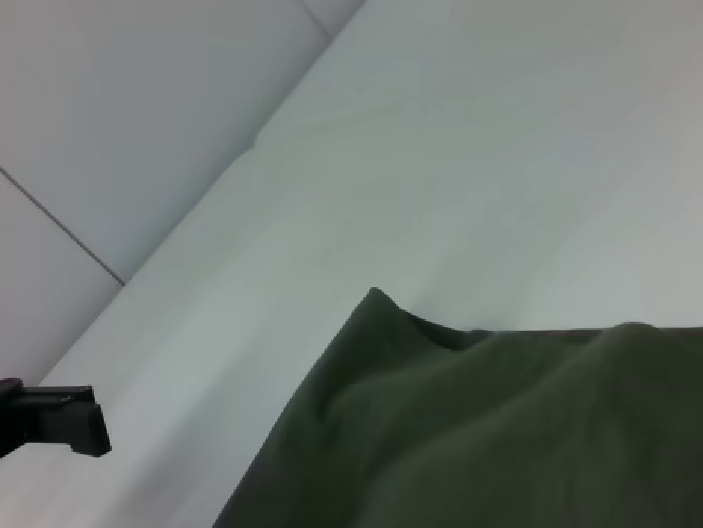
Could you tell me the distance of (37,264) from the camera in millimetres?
924

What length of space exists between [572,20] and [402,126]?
0.493 feet

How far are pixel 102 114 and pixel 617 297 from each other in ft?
2.284

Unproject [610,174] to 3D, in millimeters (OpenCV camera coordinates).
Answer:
(132, -46, 477)

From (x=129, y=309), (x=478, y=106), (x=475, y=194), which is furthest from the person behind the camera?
(x=129, y=309)

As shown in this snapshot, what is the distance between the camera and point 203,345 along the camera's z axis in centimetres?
68.3

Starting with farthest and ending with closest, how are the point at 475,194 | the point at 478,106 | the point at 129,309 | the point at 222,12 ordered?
1. the point at 222,12
2. the point at 129,309
3. the point at 478,106
4. the point at 475,194

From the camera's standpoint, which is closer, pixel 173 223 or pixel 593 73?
pixel 593 73

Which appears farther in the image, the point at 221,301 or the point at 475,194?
the point at 221,301

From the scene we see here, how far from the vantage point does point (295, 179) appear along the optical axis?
821mm

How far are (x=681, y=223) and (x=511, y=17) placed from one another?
0.376m

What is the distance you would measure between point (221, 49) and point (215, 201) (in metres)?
0.198

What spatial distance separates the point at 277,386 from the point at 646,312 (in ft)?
0.798

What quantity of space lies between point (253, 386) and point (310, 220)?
0.184 meters

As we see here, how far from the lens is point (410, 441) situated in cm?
38.2

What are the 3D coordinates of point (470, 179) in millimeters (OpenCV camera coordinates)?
(75, -53, 582)

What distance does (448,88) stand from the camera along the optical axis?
2.377 feet

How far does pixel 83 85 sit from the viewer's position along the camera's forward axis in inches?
37.32

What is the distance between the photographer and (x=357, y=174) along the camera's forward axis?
0.720 m

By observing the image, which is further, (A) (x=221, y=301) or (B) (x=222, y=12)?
(B) (x=222, y=12)

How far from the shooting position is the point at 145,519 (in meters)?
0.542

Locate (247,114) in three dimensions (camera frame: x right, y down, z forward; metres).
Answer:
(-0.121, -0.173, 1.057)

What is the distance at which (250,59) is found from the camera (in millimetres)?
1060
